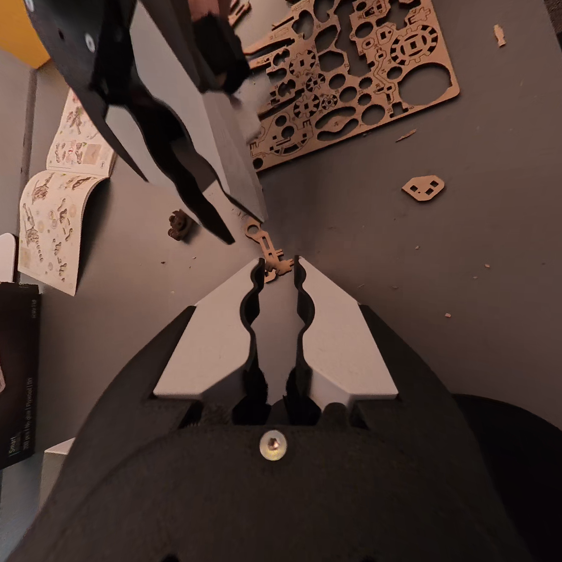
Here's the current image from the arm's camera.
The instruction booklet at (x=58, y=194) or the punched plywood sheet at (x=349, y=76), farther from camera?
The farther one is the instruction booklet.
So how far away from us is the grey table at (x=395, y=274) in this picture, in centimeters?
16.0 centimeters from the camera.
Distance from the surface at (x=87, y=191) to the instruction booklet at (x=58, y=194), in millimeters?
Roughly 55 millimeters in a straight line.
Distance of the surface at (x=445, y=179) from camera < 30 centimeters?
Yes
